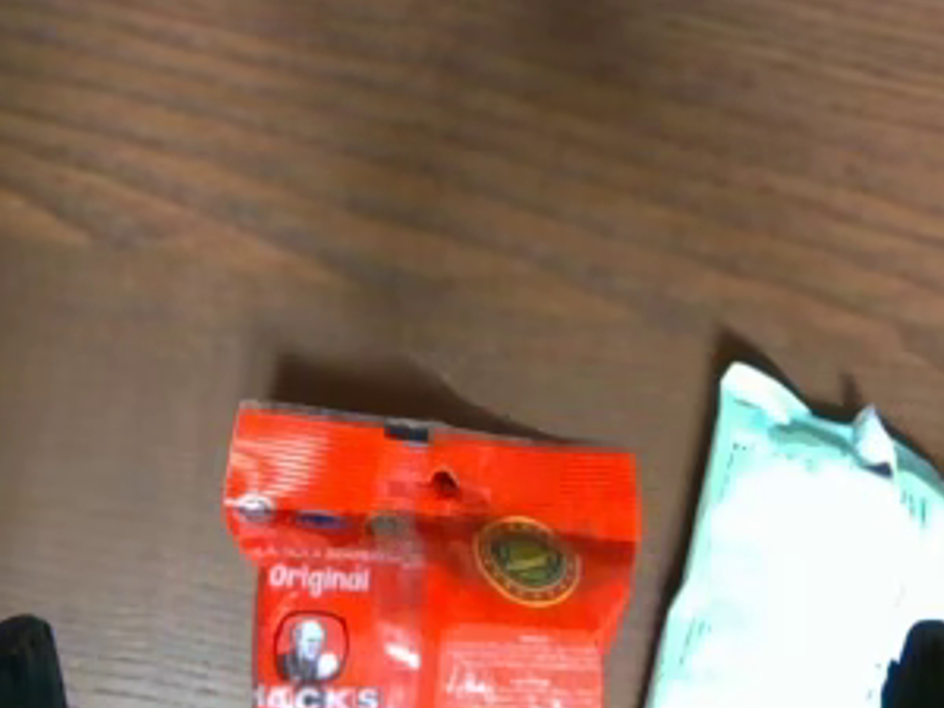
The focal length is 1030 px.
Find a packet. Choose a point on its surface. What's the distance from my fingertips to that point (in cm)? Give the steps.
Where the fingertips would meet: pixel (456, 678), depth: about 9.5 cm
Packet: pixel (435, 539), depth: about 26.1 cm
Ahead = object depth - fingertip depth = 26.1 - 9.5 = 16.6 cm
Right of the fingertips: about -0.7 cm
Down from the fingertips: about 2.3 cm
Straight-line distance = sqrt(ahead^2 + right^2 + down^2) = sqrt(16.6^2 + (-0.7)^2 + 2.3^2) = 16.8 cm
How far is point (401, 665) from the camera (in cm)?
24.6
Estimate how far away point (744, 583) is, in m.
0.274
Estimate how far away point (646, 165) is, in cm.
31.0
